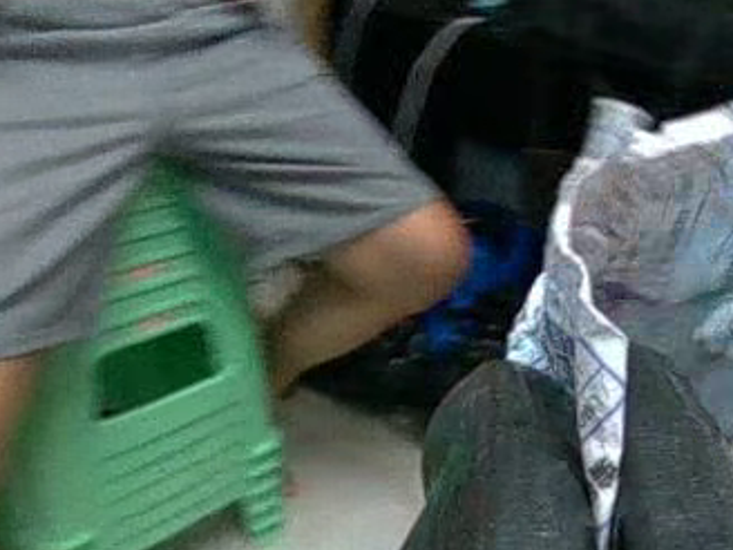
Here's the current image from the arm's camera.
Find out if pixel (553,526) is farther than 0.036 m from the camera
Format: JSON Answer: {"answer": true}
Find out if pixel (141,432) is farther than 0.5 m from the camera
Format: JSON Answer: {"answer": true}
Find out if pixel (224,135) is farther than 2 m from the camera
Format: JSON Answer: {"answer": false}
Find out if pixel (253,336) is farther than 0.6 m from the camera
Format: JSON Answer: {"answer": true}
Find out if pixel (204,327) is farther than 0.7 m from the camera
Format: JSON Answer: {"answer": true}
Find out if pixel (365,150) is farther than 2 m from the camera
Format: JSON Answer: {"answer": false}
